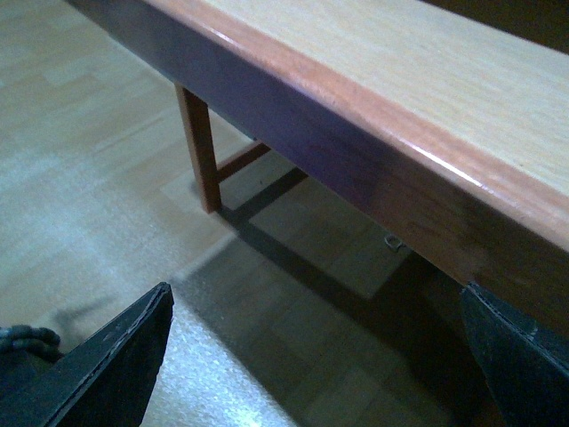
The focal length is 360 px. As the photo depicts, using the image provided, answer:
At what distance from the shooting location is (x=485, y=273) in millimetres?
125

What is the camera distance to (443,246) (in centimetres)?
13.3

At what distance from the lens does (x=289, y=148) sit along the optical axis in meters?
0.17

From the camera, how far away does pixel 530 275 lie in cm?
11.2

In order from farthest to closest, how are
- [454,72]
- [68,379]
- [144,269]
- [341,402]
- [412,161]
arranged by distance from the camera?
[144,269]
[341,402]
[454,72]
[412,161]
[68,379]

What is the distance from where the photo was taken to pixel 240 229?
0.98 metres

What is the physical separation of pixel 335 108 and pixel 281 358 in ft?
2.36

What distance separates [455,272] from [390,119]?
0.06m

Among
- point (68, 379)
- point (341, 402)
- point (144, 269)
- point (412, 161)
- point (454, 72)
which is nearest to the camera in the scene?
point (68, 379)

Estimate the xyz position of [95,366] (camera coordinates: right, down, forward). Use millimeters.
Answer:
(-36, 28, 67)

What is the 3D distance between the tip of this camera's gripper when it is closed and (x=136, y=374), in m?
0.05

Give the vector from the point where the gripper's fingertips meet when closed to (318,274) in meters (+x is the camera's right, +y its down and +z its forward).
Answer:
(0.078, 0.121, 0.801)

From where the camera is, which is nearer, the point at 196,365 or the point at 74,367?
the point at 74,367

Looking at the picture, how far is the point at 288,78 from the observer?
0.483 feet

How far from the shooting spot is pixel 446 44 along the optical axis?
0.21 m

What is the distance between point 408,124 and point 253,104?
0.08 metres

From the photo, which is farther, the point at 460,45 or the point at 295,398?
the point at 295,398

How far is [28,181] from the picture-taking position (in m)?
1.05

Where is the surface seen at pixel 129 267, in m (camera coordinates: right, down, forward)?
(-0.390, 0.124, 0.885)

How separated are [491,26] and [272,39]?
0.15 metres

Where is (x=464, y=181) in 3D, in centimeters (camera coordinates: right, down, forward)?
(5.7, -1.2, 11.3)

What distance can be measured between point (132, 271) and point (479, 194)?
89.7 centimetres

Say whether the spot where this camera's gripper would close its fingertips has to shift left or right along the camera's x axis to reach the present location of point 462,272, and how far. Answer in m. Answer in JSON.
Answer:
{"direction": "right", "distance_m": 0.059}

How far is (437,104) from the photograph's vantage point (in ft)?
0.56

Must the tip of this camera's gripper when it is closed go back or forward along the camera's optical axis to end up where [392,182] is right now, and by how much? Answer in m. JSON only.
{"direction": "forward", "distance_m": 0.034}

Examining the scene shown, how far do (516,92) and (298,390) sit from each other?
69.7 centimetres

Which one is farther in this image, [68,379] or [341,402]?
[341,402]
